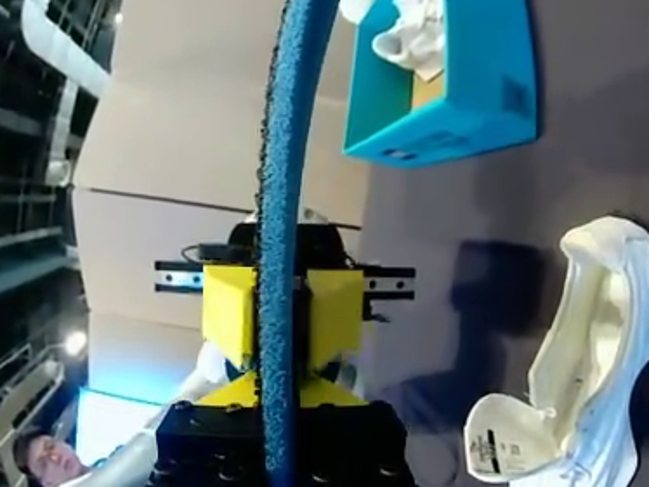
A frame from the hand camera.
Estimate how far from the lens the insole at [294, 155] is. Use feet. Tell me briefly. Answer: The insole at [294, 155] sits about 0.2 ft away.
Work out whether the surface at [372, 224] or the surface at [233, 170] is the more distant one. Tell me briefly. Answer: The surface at [233, 170], by depth.
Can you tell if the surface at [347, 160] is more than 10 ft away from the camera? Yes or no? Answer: no
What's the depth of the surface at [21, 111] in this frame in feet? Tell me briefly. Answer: 12.5 ft from the camera.
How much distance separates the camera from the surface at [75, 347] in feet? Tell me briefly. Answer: The depth is 18.0 ft.
